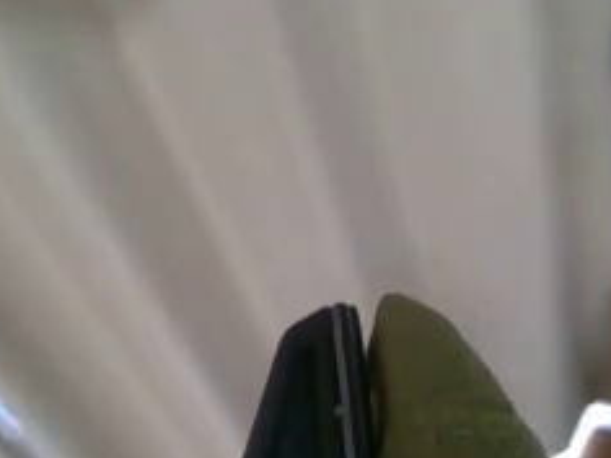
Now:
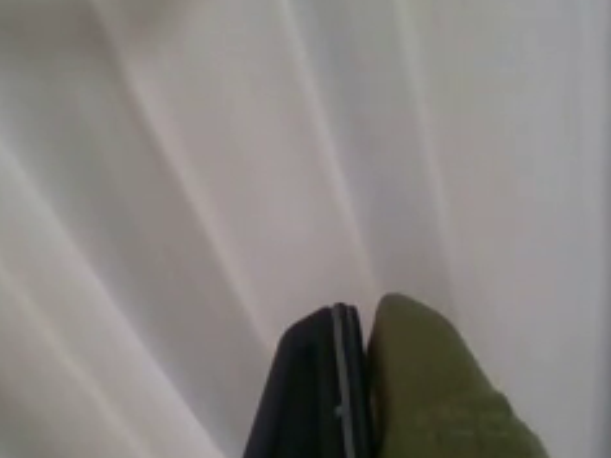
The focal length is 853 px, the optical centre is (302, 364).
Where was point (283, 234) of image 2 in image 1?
[256, 182]
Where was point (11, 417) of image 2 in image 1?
[19, 343]
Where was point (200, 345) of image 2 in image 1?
[185, 282]
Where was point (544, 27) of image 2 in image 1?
[481, 0]
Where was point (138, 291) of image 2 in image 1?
[128, 227]
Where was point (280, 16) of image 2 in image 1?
out of view
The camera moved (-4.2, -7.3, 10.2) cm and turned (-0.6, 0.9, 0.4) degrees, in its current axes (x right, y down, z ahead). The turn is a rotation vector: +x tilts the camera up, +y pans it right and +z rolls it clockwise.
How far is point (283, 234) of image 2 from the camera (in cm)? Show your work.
Match in image 1: (256, 182)
Lens distortion: small
Corrected for the turn = (256, 182) rotated by (0.6, -0.9, -0.4) degrees = (241, 173)
Parallax in y = 173 − 234 = -61 px
Pixels from centre = 173 − 364 = -191 px
Depth = (focal length × move down − pixels from centre × move ahead) / parallax = (853 × (-7.3) − (-191) × 10.2) / (-61) = (-6226.9 − (-1948.2)) / (-61) = -4278.7 / (-61) = 70.1 cm
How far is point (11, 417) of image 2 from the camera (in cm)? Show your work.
Match in image 1: (19, 343)
Lens distortion: small
Corrected for the turn = (19, 343) rotated by (0.6, -0.9, -0.4) degrees = (4, 336)
Parallax in y = 336 − 417 = -81 px
Pixels from centre = 336 − 364 = -28 px
Depth = (focal length × move down − pixels from centre × move ahead) / parallax = (853 × (-7.3) − (-28) × 10.2) / (-81) = (-6226.9 − (-285.6)) / (-81) = -5941.3 / (-81) = 73.3 cm
